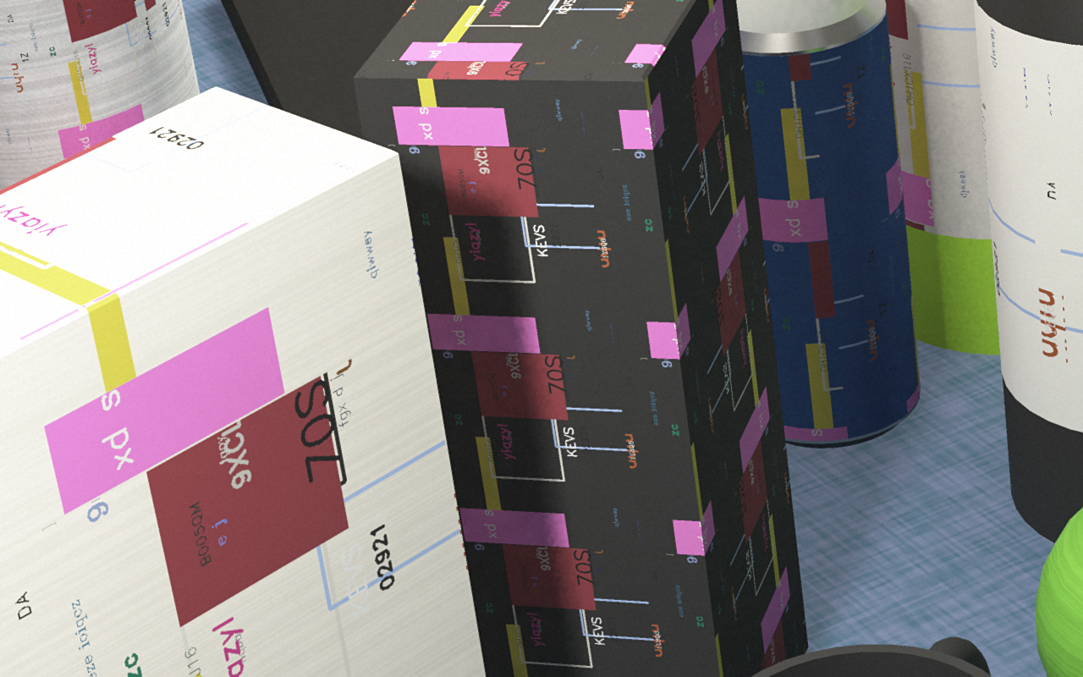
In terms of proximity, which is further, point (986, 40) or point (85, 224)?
point (986, 40)

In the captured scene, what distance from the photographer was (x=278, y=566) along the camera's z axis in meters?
0.714

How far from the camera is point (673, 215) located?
78.0 centimetres

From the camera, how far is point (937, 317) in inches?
41.02

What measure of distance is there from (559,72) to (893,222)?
236 mm

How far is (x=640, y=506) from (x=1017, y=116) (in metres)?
0.156

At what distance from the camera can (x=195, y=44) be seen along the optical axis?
133.1 centimetres

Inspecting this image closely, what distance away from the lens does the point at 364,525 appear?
2.389 feet

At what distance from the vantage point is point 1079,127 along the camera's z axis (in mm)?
870

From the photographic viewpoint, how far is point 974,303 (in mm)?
1032

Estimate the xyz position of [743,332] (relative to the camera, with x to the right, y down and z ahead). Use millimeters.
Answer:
(50, -2, 840)

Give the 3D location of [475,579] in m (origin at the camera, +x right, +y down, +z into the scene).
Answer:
(-0.016, 0.059, 0.840)

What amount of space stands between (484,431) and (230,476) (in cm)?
12.9

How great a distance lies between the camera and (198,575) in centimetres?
69.9

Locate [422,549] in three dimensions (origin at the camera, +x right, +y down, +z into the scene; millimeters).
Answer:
(-26, 46, 742)

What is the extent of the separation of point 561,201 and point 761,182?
19.3cm

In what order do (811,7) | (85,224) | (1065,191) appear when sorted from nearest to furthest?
(85,224), (1065,191), (811,7)

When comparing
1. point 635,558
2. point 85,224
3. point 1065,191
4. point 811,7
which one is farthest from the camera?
point 811,7

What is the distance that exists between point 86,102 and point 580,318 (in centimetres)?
29.5

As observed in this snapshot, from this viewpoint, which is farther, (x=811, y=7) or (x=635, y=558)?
(x=811, y=7)

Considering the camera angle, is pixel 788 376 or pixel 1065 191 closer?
pixel 1065 191

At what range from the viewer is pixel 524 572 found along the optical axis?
0.834m

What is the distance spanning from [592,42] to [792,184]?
193 mm
